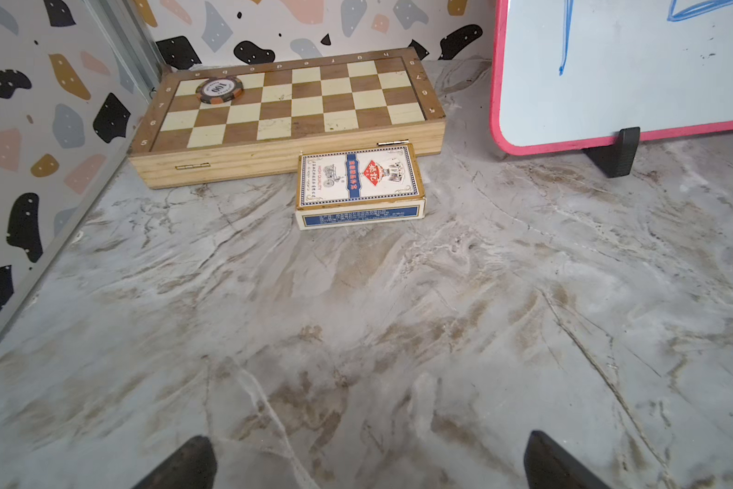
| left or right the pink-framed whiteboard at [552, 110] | right |
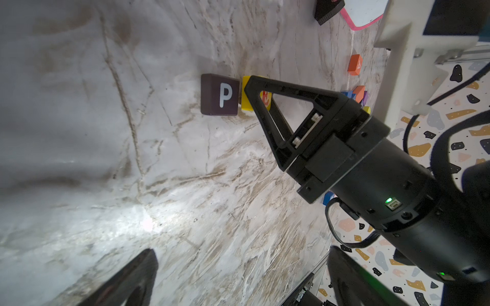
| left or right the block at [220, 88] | left |
